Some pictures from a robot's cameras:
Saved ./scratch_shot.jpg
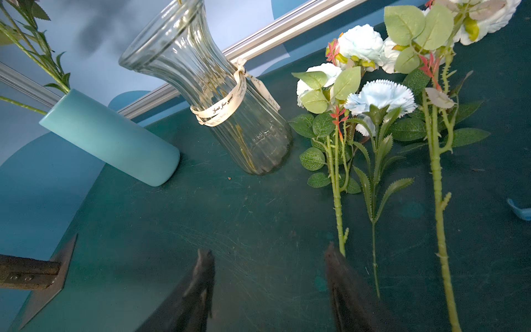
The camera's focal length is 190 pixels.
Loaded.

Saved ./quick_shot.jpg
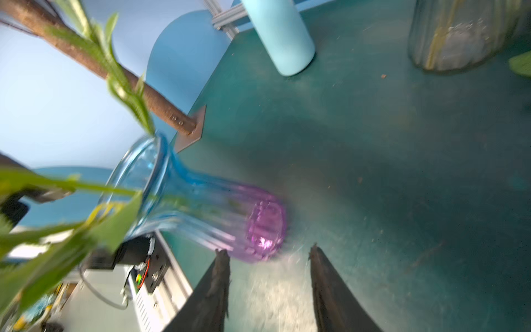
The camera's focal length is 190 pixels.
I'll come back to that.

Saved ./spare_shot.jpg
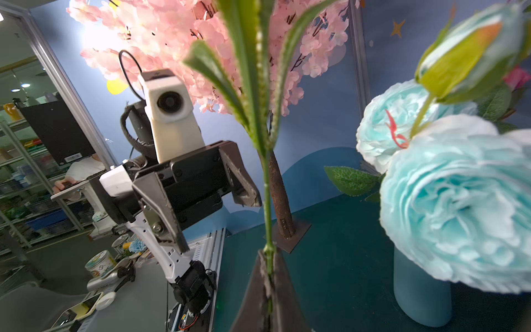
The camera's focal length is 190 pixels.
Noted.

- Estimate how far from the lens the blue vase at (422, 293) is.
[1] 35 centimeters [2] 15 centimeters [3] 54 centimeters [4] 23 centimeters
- [1] 35 centimeters
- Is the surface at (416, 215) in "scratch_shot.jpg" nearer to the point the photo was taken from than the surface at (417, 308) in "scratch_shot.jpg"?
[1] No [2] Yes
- [1] No
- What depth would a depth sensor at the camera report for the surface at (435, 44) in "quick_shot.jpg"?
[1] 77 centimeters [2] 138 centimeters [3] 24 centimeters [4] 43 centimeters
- [3] 24 centimeters
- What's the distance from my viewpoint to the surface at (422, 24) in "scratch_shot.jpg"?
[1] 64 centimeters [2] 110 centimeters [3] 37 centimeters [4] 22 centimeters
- [4] 22 centimeters
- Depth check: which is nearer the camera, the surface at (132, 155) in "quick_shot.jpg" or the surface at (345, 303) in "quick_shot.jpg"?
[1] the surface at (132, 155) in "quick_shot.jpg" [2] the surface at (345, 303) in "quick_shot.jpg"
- [2] the surface at (345, 303) in "quick_shot.jpg"
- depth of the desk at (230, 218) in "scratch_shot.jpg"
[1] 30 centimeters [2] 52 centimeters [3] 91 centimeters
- [1] 30 centimeters
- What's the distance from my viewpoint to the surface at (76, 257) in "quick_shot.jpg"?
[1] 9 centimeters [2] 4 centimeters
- [1] 9 centimeters
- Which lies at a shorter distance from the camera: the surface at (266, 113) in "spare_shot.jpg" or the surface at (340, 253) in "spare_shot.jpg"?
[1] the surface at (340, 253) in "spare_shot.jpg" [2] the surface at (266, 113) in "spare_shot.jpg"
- [2] the surface at (266, 113) in "spare_shot.jpg"
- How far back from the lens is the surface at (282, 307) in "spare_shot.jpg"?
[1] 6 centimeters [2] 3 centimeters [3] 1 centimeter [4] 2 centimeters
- [1] 6 centimeters
